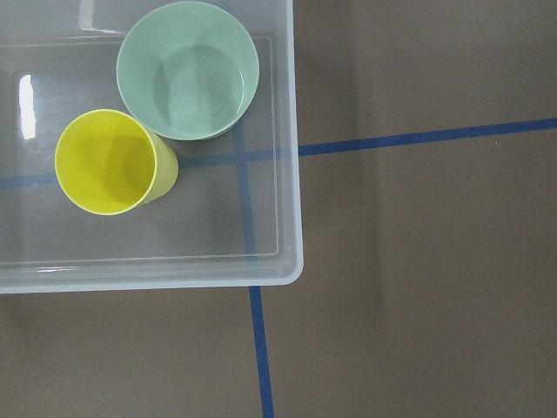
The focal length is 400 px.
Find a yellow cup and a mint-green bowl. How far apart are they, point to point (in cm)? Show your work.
Yellow cup: pixel (115, 165), depth ≈ 36.5 cm
Mint-green bowl: pixel (188, 63), depth ≈ 38.3 cm
Difference across the image ≈ 11.7 cm
Depth difference = 38.3 − 36.5 = 1.8 cm
Straight-line distance = √(difference across the image² + depth difference²) = √(11.7² + 1.8²) = 11.8 cm
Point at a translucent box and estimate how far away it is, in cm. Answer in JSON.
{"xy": [224, 228], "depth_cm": 37.7}
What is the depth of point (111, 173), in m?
0.36
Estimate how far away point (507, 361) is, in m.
0.37
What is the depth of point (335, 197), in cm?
38.0
